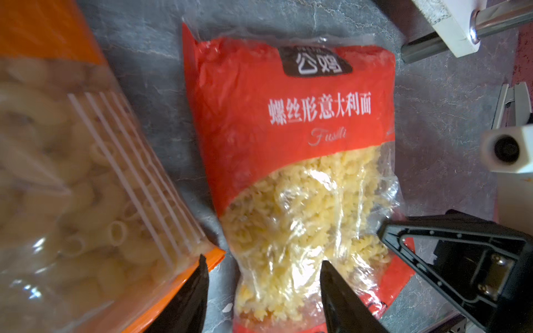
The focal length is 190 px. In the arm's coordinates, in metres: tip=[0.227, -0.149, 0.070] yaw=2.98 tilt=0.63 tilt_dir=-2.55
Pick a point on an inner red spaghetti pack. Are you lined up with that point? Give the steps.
Inner red spaghetti pack: at (293, 106)
Spot straight below the gripper: (240, 247)
Gap right in the image ≈ 0.026 m
Gap up in the image ≈ 0.082 m
Image right, in the arm's axes = (cos(yaw), sin(yaw)) = (cos(2.98), sin(2.98)) = (-0.987, 0.161)
Image up, in the arm's axes = (-sin(yaw), cos(yaw)) = (-0.161, -0.987)
Move = gap right × image right + gap up × image up = 0.026 × (-0.987, 0.161) + 0.082 × (-0.161, -0.987) = (-0.039, -0.077) m
Target = tip + move = (0.227, -0.149) + (-0.039, -0.077) = (0.188, -0.226) m
Distance to move = √((-0.039)² + (-0.077)²) = 0.086 m
Lined up (within 0.02 m)? 0.086 ≥ 0.02, so no
